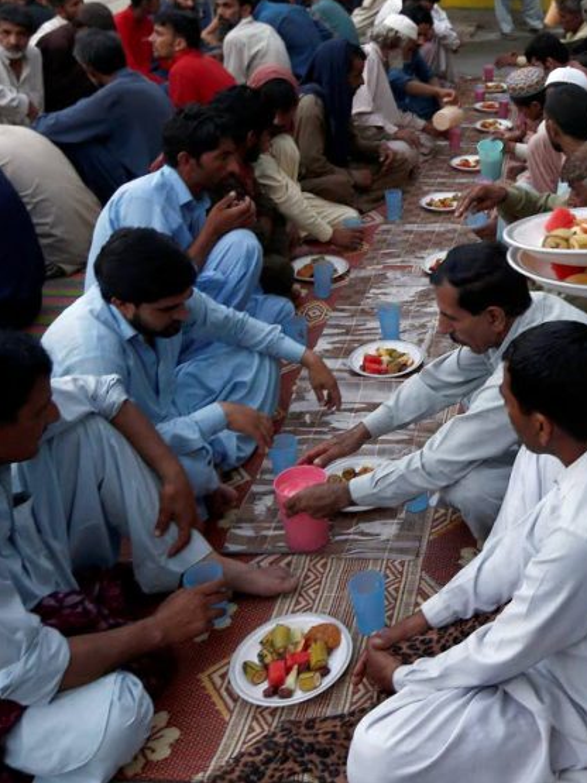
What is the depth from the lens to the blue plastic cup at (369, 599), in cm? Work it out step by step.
Edge pixels: (362, 570), (376, 634)
Physical size across the line of sight ≈ 19.2 cm
Apparent size = √((376 − 362)² + (634 − 570)²) = 66 px
Focal length ≈ 870 px
Distance from the camera = focal length × physical size / apparent size = 870 × 19.2 / 66 = 253.1 cm
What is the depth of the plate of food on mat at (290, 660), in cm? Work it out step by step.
Edge pixels: (230, 660), (352, 660)
Physical size across the line of sight ≈ 36.0 cm
Apparent size = 352 − 230 = 122 px
Distance from the camera = focal length × physical size / apparent size = 870 × 36.0 / 122 = 256.7 cm
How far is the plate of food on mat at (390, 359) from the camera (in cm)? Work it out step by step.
Edge pixels: (347, 358), (425, 358)
Physical size across the line of sight ≈ 36.7 cm
Apparent size = 425 − 347 = 78 px
Distance from the camera = focal length × physical size / apparent size = 870 × 36.7 / 78 = 409.3 cm
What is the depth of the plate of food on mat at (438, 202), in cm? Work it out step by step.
Edge pixels: (419, 201), (461, 201)
Physical size across the line of sight ≈ 28.7 cm
Apparent size = 461 − 419 = 42 px
Distance from the camera = focal length × physical size / apparent size = 870 × 28.7 / 42 = 594.5 cm
